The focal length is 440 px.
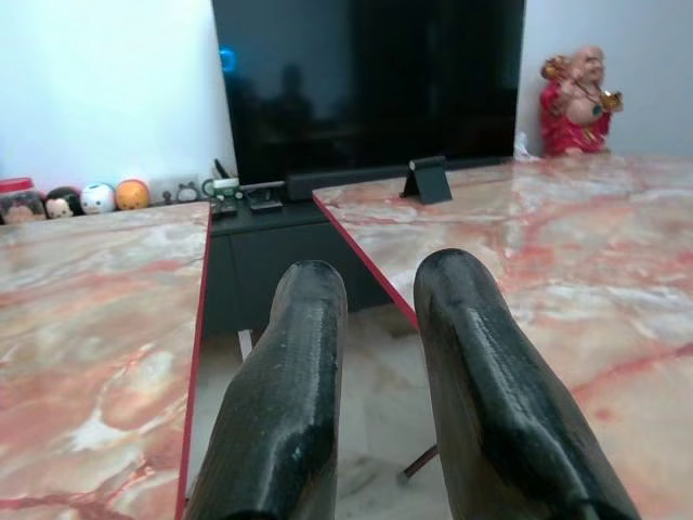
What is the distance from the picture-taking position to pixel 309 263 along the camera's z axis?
102 millimetres

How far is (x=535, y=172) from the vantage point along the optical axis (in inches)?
37.91

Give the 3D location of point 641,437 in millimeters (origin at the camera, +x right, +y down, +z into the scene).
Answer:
(183, 112, 277)

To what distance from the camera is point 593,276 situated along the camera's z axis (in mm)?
478

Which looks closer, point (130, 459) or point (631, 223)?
point (130, 459)

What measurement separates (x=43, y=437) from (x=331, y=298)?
12.97 inches

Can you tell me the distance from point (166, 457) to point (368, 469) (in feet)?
3.187

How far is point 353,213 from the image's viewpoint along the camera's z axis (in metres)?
0.774

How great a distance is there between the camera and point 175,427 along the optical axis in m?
0.309

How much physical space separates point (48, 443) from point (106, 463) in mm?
55

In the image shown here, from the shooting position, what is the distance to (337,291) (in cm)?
9.3

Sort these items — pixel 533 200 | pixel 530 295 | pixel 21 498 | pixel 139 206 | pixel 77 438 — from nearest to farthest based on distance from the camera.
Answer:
pixel 21 498
pixel 77 438
pixel 530 295
pixel 533 200
pixel 139 206

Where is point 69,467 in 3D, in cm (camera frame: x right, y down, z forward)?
(-18.2, 13.4, 28.2)

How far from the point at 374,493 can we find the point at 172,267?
31.22 inches

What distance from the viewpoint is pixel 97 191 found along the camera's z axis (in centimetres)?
139.4

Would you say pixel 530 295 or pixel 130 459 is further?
pixel 530 295

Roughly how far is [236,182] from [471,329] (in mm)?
1514

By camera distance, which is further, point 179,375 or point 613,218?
point 613,218

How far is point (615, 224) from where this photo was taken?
0.627 m

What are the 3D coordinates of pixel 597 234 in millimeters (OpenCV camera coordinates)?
(334, -35, 595)

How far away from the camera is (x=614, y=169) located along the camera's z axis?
950mm

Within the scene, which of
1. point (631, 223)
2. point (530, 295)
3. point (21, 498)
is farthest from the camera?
point (631, 223)
